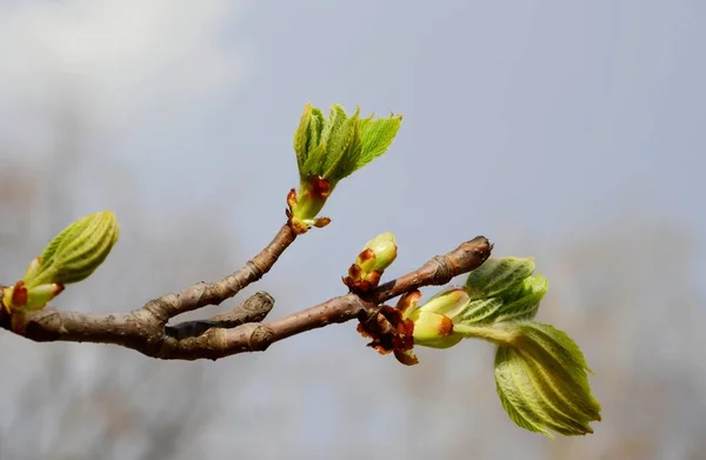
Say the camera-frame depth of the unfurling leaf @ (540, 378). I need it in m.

0.333 m

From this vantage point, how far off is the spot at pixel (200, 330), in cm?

29.9 cm

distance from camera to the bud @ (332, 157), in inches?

12.9 in

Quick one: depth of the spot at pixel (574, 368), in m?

0.326 m

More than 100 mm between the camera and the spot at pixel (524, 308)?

yes

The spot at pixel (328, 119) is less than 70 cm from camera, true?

yes

